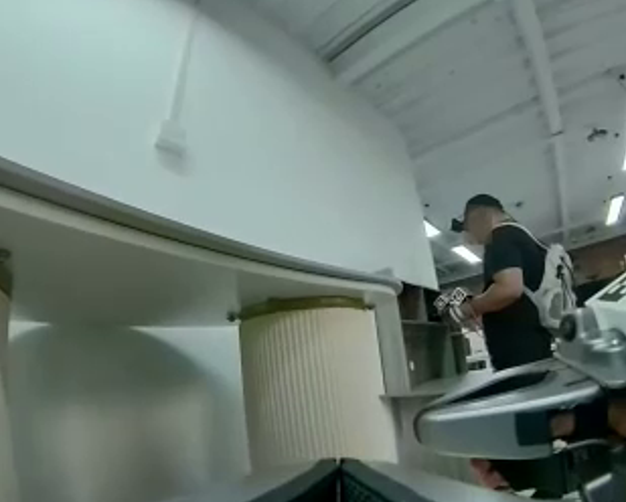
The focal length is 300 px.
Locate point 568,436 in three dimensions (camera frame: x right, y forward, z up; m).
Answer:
(0.125, 0.102, -0.085)

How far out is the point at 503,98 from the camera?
2349mm

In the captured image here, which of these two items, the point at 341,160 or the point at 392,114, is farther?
the point at 392,114

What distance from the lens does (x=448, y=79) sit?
223.9cm

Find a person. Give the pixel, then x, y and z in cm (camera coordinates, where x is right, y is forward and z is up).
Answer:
(513, 282), at (81.3, 109.2, -10.3)

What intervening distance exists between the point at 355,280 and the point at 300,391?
8.64 inches

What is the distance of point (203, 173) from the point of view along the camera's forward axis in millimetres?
1017

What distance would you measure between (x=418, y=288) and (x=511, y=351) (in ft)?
2.057

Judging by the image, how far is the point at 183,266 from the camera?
0.349 m

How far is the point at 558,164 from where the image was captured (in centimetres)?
287.9

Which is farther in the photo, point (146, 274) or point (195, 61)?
point (195, 61)

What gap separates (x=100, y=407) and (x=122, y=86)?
0.955m

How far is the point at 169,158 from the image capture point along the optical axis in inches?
36.92

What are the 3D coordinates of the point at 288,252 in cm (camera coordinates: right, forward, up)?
(-9.3, 117.4, -0.3)

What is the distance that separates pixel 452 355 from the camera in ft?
5.650

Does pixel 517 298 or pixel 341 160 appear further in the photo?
pixel 341 160

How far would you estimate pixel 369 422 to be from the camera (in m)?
0.513

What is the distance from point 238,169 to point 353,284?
0.787m
